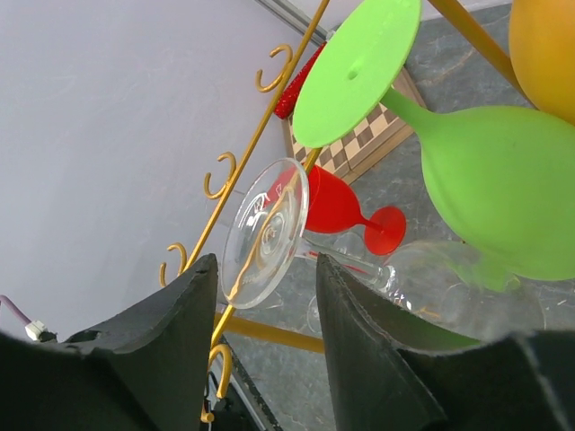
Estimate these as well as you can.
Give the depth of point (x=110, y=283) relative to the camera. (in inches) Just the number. 31.6
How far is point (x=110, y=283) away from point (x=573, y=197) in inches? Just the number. 32.0
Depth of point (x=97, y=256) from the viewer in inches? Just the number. 30.5
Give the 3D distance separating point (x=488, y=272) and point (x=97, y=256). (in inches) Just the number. 29.6
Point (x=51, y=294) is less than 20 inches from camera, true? No.
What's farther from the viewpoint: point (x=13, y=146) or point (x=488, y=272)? point (x=13, y=146)
